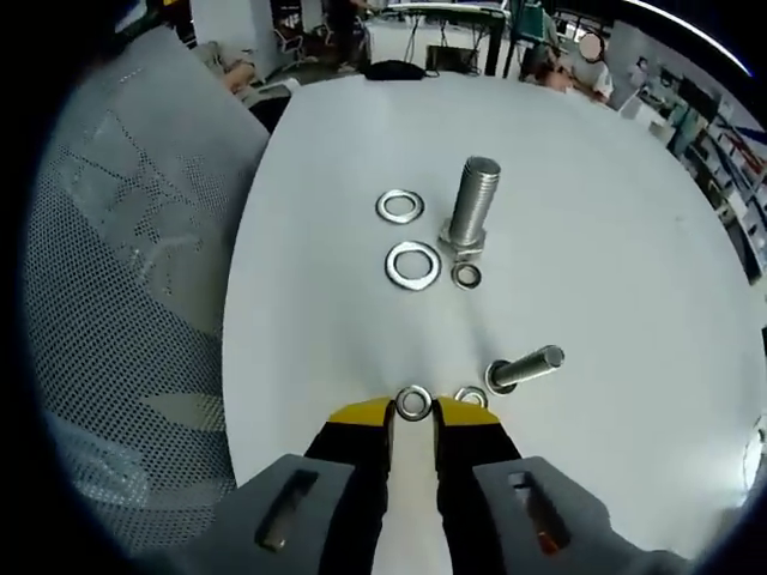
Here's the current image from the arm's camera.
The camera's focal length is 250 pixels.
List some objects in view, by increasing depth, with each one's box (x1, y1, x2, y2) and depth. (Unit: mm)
1. silver metal bolt: [484, 345, 564, 395]; 112 mm
2. silver metal bolt: [440, 156, 501, 258]; 146 mm

